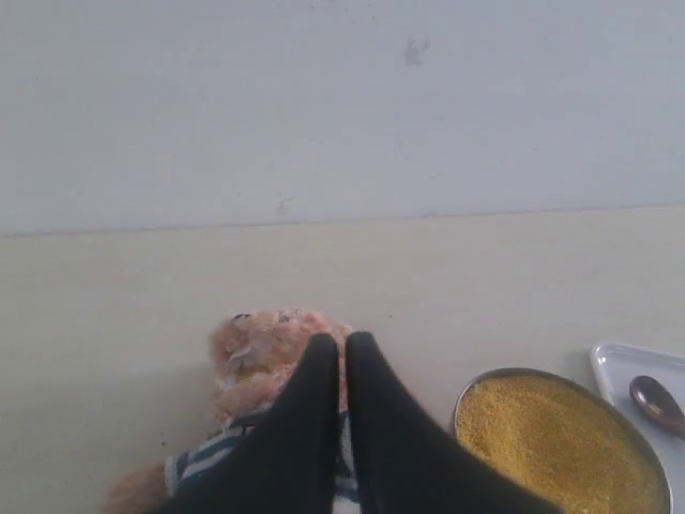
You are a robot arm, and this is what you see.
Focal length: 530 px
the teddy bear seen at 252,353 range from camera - 38.0 centimetres
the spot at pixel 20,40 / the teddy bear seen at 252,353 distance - 33.5 centimetres
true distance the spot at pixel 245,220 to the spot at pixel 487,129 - 32.3 centimetres
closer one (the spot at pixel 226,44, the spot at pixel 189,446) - The spot at pixel 189,446
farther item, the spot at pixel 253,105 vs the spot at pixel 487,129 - The spot at pixel 487,129
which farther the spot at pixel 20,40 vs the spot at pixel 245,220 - The spot at pixel 245,220
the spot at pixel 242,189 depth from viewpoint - 61.5 centimetres
